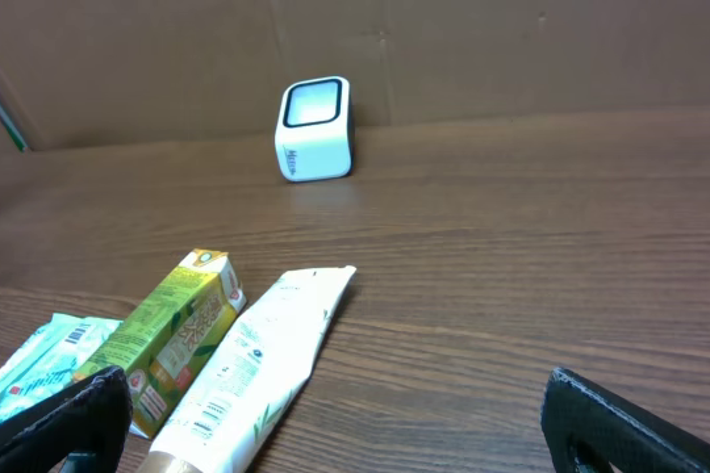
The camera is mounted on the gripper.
1. Horizontally in the photo, is the path from the teal packet to the tube to the right or to the left?
right
2. Does 70 millimetres of forward motion undershoot the tube, in terms of where the gripper's fingertips end up?
yes
3. Does pushing the gripper 400 millimetres ahead make its fingertips overshoot the teal packet?
yes
